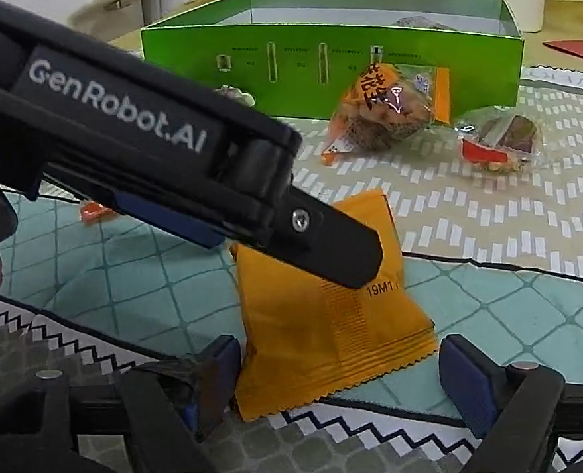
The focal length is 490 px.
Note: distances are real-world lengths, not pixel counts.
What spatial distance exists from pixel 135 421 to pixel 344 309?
0.334ft

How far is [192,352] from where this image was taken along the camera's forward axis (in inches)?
6.92

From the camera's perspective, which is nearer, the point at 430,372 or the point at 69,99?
the point at 69,99

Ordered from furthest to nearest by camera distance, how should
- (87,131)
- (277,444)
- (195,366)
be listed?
(277,444) → (195,366) → (87,131)

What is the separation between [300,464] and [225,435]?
0.03 metres

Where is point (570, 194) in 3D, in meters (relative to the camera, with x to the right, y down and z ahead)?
(0.151, -0.023, 0.239)

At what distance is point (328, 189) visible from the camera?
261 millimetres

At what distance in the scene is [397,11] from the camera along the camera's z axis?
462mm

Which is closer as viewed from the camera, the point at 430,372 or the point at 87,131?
the point at 87,131

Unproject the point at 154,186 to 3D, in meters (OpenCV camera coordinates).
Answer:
(-0.022, -0.008, 0.075)

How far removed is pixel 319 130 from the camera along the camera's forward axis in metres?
0.33

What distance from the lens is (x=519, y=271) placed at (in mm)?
194

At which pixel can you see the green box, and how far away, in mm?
(333, 57), 311 mm

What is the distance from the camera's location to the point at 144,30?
0.34m

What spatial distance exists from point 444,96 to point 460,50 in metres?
0.04

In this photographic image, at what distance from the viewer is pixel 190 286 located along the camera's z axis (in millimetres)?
205

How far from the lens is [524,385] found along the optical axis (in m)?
0.08

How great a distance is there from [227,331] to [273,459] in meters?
0.06
